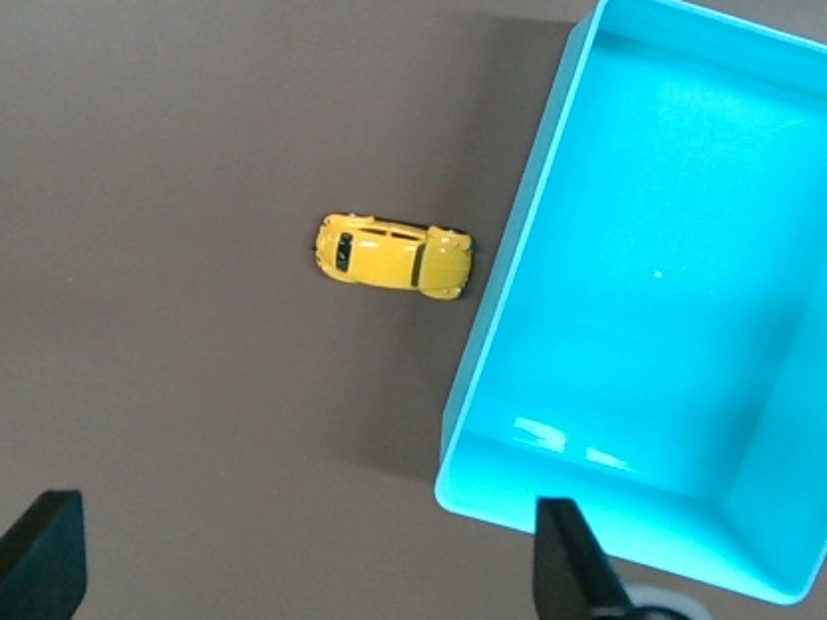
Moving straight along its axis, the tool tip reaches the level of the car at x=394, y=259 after 14in.
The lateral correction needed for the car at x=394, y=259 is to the right.
